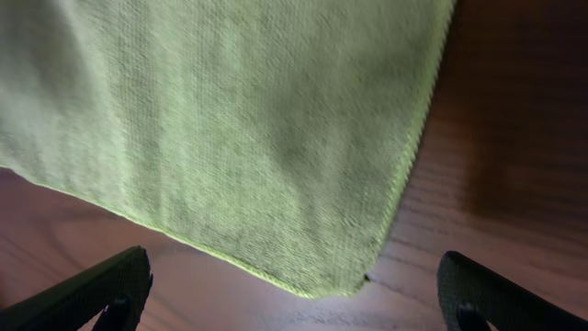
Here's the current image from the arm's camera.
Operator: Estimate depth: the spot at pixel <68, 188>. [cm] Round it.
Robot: approx. 20 centimeters
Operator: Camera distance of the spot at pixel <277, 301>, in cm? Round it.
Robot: approx. 16 centimeters
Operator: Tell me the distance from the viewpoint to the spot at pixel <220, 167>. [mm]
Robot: approx. 149 millimeters
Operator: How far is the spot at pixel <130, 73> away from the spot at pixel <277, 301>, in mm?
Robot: approx. 144 millimeters
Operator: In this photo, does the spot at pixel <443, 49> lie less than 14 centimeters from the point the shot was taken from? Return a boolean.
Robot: true
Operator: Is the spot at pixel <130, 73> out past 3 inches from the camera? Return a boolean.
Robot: true
